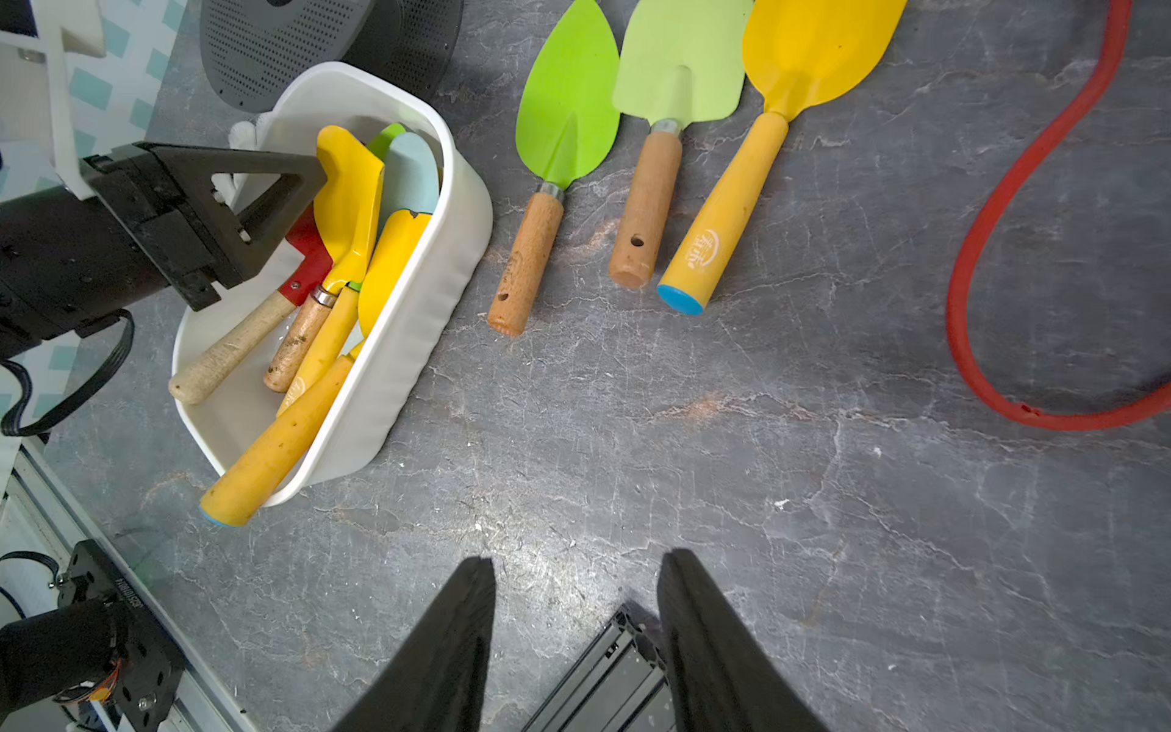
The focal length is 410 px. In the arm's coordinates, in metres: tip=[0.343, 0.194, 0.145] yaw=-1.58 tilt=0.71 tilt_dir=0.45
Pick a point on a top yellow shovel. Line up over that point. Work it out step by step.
Top yellow shovel: pixel (815, 47)
Going straight down, the gripper lands at: (667, 497)
Gap right in the image ≈ 0.083 m
Gap up in the image ≈ 0.216 m
Image right, in the arm's axes = (cos(yaw), sin(yaw)) = (cos(-1.58), sin(-1.58)) = (-0.009, -1.000)
Image up, in the arm's axes = (-sin(yaw), cos(yaw)) = (1.000, -0.009)
Move = gap right × image right + gap up × image up = 0.083 × (-0.009, -1.000) + 0.216 × (1.000, -0.009) = (0.215, -0.085) m
Target = tip + move = (0.343, 0.194) + (0.215, -0.085) = (0.558, 0.109) m
Length of the move = √(0.215² + (-0.085)²) = 0.231 m
Lined up before moving (within 0.02 m)? 0.231 ≥ 0.02, so no
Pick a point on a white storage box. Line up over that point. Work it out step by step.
White storage box: pixel (335, 95)
Going straight down, the gripper lands at: (667, 497)
Gap right in the image ≈ -0.202 m
Gap up in the image ≈ 0.235 m
Image right, in the arm's axes = (cos(yaw), sin(yaw)) = (cos(-1.58), sin(-1.58)) = (-0.009, -1.000)
Image up, in the arm's axes = (-sin(yaw), cos(yaw)) = (1.000, -0.009)
Move = gap right × image right + gap up × image up = -0.202 × (-0.009, -1.000) + 0.235 × (1.000, -0.009) = (0.237, 0.200) m
Target = tip + move = (0.343, 0.194) + (0.237, 0.200) = (0.580, 0.394) m
Length of the move = √(0.237² + 0.200²) = 0.310 m
Lined up before moving (within 0.02 m)? 0.310 ≥ 0.02, so no
